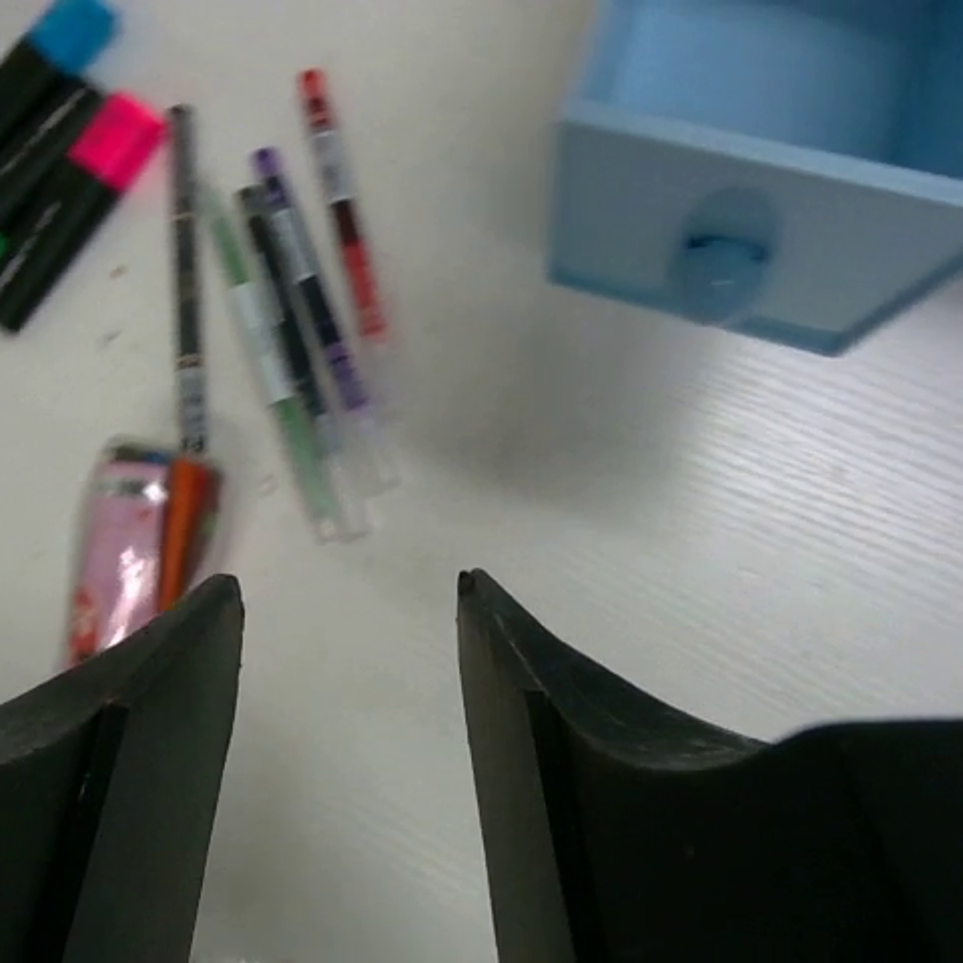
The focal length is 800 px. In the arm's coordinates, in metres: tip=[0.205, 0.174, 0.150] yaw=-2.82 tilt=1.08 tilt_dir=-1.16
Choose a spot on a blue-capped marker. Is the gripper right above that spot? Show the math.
Blue-capped marker: pixel (73, 31)
Where the gripper would land: (428, 614)
Gap right in the image ~ -0.134 m
Gap up in the image ~ 0.234 m
Image right, in the arm's axes = (cos(yaw), sin(yaw)) = (cos(-2.82), sin(-2.82)) = (-0.949, -0.316)
Image up, in the arm's axes = (-sin(yaw), cos(yaw)) = (0.316, -0.949)
Move = gap right * image right + gap up * image up = -0.134 * (-0.949, -0.316) + 0.234 * (0.316, -0.949) = (0.201, -0.180) m
Target = tip + move = (0.205, 0.174) + (0.201, -0.180) = (0.406, -0.006) m
Distance to move = sqrt(0.201**2 + (-0.180)**2) = 0.270 m
Lined up (within 0.02 m)? 0.270 >= 0.02, so no
